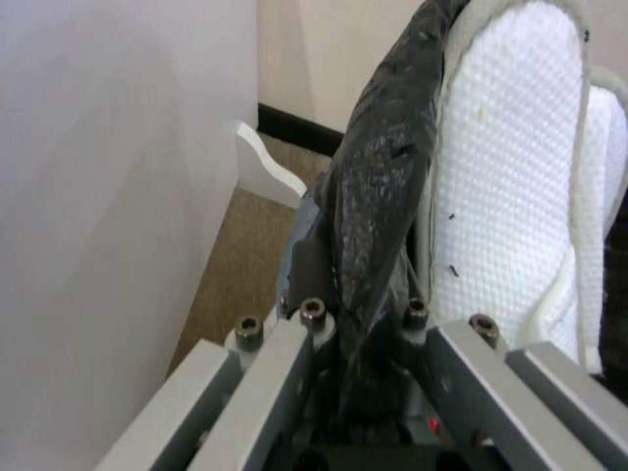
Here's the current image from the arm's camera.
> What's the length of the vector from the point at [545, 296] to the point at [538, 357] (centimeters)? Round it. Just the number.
8
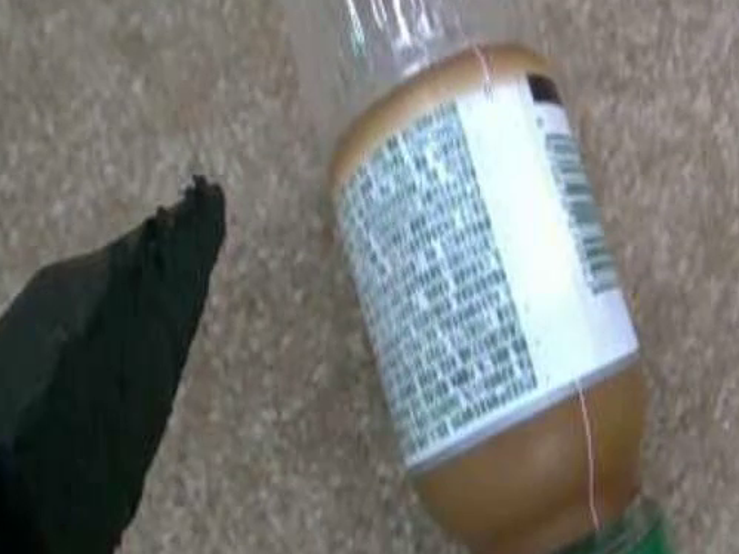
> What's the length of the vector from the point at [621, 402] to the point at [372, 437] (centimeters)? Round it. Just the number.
6
